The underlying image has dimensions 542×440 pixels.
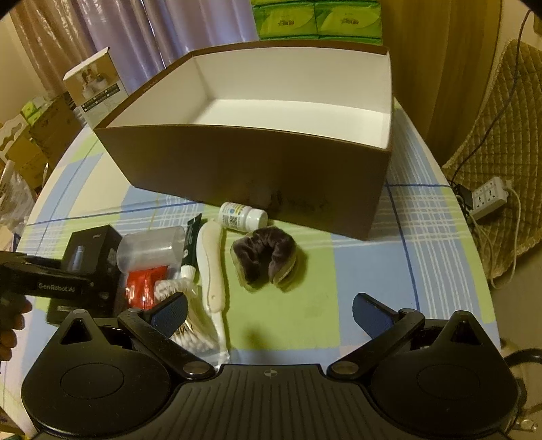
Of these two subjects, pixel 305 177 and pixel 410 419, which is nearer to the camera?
pixel 410 419

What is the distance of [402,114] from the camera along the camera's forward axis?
34.3cm

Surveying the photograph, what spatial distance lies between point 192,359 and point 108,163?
48.0cm

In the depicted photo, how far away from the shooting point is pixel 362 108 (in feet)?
1.16

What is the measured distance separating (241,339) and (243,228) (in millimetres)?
110

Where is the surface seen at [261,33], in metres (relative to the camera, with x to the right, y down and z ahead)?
(-0.018, -0.429, 0.414)

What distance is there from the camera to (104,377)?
0.04 metres

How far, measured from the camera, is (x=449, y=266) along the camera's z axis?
213mm

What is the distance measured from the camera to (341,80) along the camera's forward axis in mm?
326

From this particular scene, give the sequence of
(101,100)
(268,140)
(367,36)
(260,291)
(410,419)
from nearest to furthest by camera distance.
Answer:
1. (410,419)
2. (268,140)
3. (260,291)
4. (367,36)
5. (101,100)

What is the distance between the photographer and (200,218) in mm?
282

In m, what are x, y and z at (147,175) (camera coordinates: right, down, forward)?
(-0.158, -0.077, 0.296)

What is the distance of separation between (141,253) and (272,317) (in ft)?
0.49

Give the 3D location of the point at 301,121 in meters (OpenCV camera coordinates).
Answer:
(0.049, -0.173, 0.359)

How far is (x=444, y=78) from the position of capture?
0.51m

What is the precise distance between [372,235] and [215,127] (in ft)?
0.59

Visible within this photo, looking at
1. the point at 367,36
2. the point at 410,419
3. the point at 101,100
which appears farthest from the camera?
the point at 101,100

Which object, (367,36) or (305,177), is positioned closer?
(305,177)

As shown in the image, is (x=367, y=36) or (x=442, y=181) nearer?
(x=442, y=181)

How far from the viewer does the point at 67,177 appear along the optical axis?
42.0 centimetres

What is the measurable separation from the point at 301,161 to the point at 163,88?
0.30 m

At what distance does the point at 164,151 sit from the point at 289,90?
252 mm

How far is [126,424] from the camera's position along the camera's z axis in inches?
1.32
